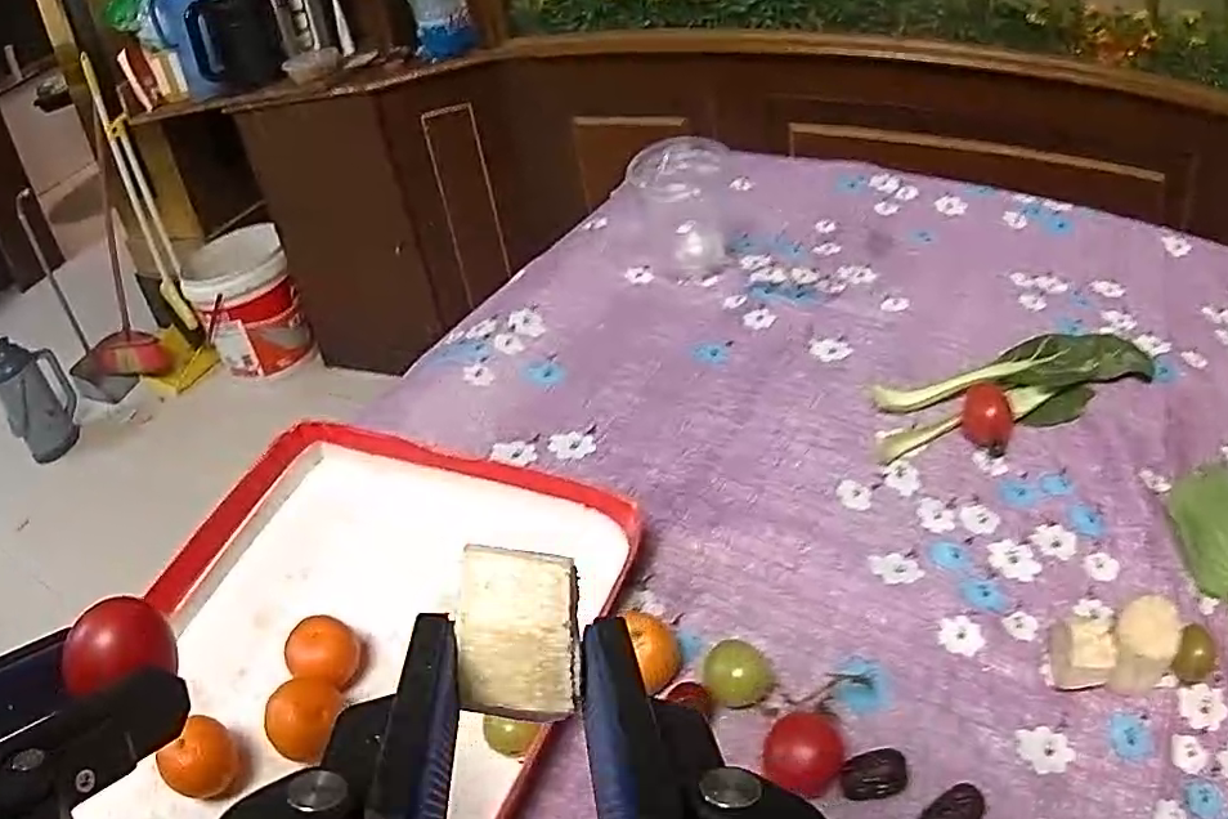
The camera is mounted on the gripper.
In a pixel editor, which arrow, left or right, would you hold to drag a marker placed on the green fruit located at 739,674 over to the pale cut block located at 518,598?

left

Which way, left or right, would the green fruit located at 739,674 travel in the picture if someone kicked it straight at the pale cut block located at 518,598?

left

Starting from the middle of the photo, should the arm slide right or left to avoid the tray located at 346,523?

right

